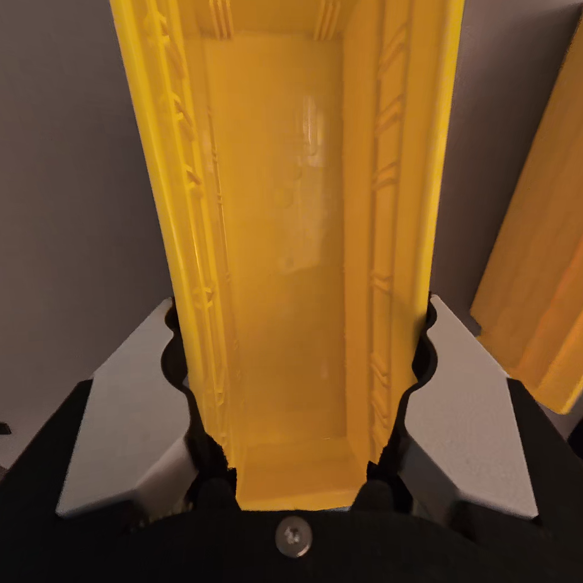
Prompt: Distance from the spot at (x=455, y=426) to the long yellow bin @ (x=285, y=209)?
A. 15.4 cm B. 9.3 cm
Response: A

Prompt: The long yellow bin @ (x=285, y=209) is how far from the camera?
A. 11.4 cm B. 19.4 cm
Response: B

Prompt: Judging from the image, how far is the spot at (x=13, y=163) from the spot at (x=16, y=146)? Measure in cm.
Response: 1.5 cm

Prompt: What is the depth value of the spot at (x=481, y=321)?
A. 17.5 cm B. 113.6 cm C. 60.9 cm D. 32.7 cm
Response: D

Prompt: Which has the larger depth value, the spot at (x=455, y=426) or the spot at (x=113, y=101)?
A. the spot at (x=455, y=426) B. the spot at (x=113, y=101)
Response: B

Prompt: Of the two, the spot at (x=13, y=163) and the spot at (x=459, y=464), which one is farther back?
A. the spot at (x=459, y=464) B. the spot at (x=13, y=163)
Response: B

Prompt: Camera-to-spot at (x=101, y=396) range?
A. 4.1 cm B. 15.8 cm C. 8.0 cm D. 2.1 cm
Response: C

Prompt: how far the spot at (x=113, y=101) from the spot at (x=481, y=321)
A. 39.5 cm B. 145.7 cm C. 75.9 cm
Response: A

